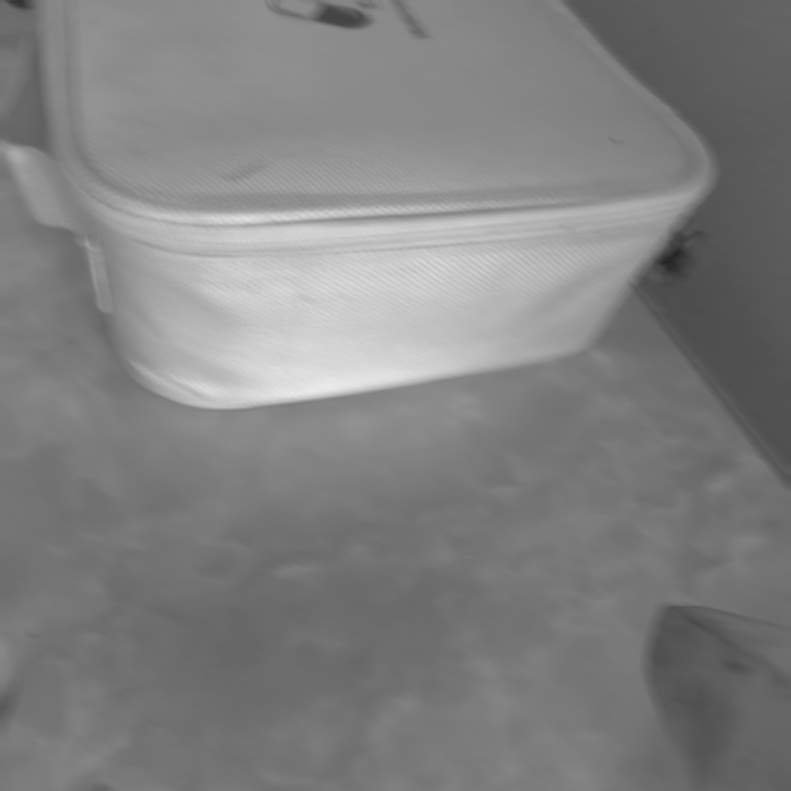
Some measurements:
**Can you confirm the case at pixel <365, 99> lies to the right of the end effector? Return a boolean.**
True

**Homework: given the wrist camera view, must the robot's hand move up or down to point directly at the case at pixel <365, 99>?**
Up.

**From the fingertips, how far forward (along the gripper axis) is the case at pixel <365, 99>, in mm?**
170 mm.

